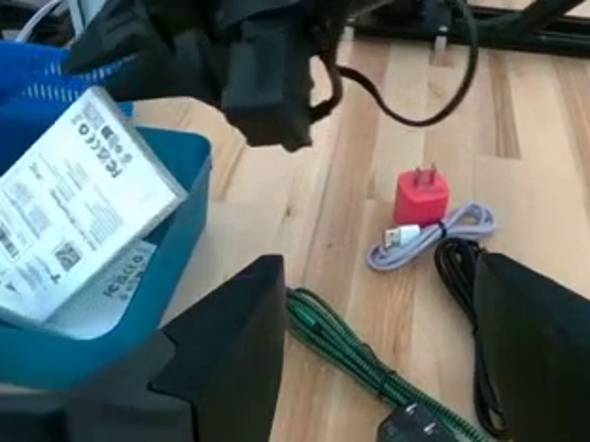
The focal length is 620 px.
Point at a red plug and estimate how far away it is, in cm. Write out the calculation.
Location: (422, 195)
Opposite edges: (421, 170), (421, 225)
Span in pixels = 225 − 170 = 55 px
Actual span ≈ 4.0 cm
Depth = focal length × actual span ÷ span in pixels = 620 × 4.0 ÷ 55 = 45.1 cm
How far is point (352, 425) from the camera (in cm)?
34.7
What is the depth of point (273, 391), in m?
0.09
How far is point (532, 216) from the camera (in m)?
0.49
